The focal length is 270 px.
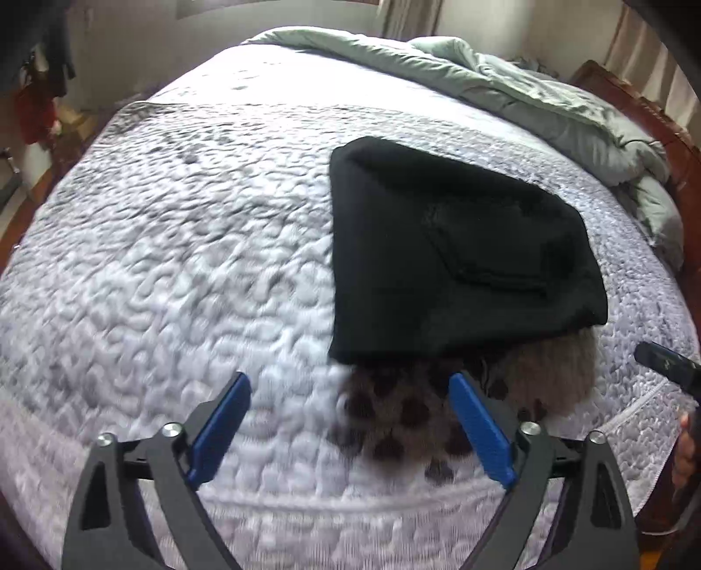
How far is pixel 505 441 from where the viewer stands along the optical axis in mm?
69

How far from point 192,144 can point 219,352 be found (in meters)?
0.326

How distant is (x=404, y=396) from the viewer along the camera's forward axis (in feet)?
0.576

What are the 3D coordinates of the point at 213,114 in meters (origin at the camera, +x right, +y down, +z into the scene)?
(-0.259, -0.348, 0.372)

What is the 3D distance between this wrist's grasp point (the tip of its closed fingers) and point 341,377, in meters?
0.047

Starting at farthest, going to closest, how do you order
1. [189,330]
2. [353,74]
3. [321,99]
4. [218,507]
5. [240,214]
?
[353,74], [321,99], [240,214], [189,330], [218,507]

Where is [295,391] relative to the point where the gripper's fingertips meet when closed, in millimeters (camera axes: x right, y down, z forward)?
(-35, 26, 34)

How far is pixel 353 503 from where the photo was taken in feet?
0.446

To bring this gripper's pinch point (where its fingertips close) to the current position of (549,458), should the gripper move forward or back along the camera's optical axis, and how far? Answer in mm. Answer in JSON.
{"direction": "back", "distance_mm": 79}

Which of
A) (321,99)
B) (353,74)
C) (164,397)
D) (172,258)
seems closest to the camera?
(164,397)

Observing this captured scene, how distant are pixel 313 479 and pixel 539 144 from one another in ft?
3.037

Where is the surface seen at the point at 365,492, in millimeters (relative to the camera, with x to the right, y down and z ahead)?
(10, 125, 141)

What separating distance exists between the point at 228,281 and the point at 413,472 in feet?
0.639

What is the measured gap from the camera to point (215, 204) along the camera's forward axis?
23.4 centimetres

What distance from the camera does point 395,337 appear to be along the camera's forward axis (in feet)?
0.476

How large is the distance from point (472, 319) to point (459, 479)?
0.117 m

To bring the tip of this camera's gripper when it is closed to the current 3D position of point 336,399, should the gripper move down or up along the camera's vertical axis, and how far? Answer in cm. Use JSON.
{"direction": "down", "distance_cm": 3.1}

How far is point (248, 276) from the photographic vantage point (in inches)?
7.88

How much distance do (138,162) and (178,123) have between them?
0.139 metres

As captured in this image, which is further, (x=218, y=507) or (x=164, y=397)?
(x=164, y=397)

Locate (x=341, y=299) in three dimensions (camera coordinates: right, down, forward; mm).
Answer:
(-5, 1, 152)

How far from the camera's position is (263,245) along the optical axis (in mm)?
219

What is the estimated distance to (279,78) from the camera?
0.551m

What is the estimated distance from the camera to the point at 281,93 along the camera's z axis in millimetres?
481

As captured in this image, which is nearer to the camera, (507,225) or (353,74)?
(507,225)

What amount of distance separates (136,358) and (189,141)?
1.097ft

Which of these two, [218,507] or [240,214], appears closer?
[218,507]
